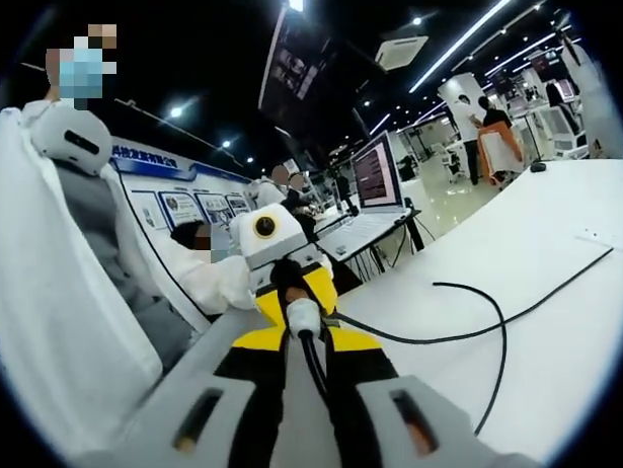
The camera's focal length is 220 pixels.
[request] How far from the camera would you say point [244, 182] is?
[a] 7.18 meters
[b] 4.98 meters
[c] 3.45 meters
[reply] [b]
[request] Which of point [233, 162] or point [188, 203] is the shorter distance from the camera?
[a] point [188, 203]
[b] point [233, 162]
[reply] [a]
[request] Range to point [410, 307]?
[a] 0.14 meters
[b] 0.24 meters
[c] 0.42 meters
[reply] [c]
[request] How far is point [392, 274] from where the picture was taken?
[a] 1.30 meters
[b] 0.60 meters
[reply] [b]
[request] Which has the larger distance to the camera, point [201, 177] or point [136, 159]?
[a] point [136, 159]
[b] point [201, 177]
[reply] [b]
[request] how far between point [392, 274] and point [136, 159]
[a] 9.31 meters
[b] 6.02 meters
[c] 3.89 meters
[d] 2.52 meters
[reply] [d]
